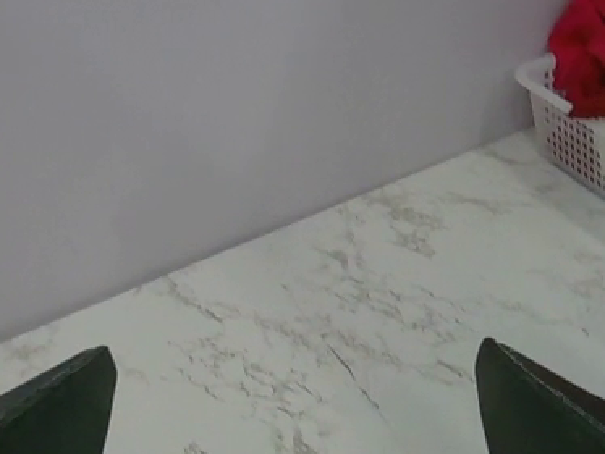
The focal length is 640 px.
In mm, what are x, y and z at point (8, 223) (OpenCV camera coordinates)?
(-272, -3, 586)

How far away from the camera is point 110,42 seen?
1.783 ft

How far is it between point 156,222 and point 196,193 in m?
0.052

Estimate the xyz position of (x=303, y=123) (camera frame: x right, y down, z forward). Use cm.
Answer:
(0.1, -10.7, 67.7)

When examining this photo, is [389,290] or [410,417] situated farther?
[389,290]

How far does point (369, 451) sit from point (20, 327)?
0.388m

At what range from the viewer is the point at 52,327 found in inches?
25.70

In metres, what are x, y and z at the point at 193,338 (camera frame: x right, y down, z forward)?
(-0.107, 0.110, 0.616)

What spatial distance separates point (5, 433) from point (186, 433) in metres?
0.463

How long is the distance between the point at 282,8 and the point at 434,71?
20.7 cm

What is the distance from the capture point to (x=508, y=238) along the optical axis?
67.6 cm

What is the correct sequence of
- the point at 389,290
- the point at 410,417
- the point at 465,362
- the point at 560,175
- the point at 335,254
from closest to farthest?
the point at 410,417, the point at 465,362, the point at 389,290, the point at 335,254, the point at 560,175

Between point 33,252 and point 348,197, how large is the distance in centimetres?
35.5

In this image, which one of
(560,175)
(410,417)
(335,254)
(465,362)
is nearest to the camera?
(410,417)

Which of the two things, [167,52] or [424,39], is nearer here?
[167,52]

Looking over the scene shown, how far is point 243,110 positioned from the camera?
63.7 cm

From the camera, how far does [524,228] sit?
685mm

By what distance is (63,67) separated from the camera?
21.10 inches

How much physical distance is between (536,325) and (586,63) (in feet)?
1.124

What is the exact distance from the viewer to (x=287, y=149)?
687 mm

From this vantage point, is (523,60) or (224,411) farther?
(523,60)

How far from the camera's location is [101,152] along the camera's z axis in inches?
23.25

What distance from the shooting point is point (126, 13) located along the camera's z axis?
0.537m
